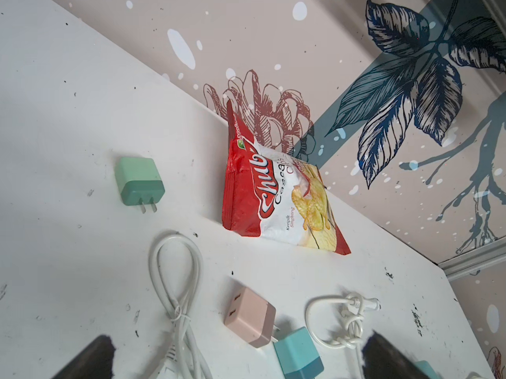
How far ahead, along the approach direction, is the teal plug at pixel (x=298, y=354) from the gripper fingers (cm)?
About 12.1 cm
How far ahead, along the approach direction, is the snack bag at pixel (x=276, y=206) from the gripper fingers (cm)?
About 28.3 cm
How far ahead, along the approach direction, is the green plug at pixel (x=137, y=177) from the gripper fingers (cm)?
About 20.0 cm
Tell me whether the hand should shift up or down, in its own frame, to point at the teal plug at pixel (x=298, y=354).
Down
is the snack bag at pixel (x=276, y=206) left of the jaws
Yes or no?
No
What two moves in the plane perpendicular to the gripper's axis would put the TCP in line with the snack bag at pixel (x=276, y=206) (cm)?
6.3 cm right, 10.3 cm down
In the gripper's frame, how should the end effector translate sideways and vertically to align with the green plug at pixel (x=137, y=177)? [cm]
10.2 cm left, 2.3 cm down
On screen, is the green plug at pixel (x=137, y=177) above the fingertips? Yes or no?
Yes
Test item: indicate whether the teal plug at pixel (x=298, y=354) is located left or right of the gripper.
Right
